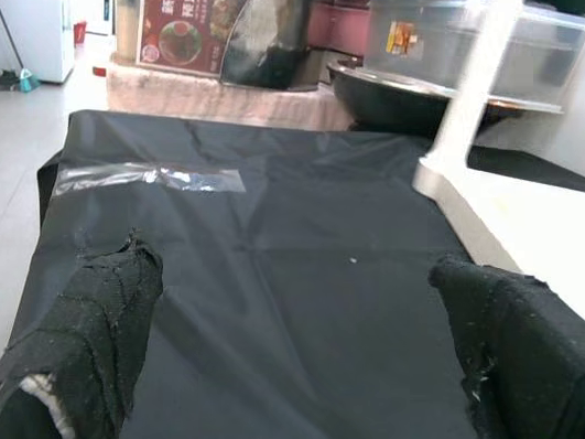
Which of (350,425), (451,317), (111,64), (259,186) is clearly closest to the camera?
(451,317)

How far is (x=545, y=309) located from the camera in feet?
0.247

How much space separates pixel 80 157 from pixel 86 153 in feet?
0.036

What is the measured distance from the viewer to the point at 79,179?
14.94 inches

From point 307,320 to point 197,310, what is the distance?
0.212 feet

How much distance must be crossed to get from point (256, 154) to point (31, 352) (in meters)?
0.490

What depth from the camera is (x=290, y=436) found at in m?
0.194

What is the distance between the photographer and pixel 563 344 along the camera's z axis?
6.8 centimetres

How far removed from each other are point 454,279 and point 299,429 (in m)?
0.131

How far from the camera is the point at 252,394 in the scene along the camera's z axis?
0.210 meters

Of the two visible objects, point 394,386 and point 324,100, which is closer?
point 394,386

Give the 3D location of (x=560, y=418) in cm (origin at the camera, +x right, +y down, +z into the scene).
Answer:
(3.9, 2.9, 6.7)

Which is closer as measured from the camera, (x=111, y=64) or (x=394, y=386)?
(x=394, y=386)

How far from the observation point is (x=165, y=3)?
91.6cm

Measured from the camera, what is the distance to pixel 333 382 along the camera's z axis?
0.747ft

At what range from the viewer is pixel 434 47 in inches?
29.75

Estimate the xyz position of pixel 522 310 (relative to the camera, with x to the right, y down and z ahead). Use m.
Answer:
(0.038, 0.015, 0.077)

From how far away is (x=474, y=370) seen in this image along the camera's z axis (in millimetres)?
88

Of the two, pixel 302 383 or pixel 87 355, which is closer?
pixel 87 355

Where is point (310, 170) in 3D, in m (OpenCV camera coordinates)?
(0.020, -0.057, 0.525)

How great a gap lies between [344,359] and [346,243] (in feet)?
0.456

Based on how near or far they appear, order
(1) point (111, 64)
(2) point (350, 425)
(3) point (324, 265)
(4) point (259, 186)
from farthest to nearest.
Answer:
1. (1) point (111, 64)
2. (4) point (259, 186)
3. (3) point (324, 265)
4. (2) point (350, 425)
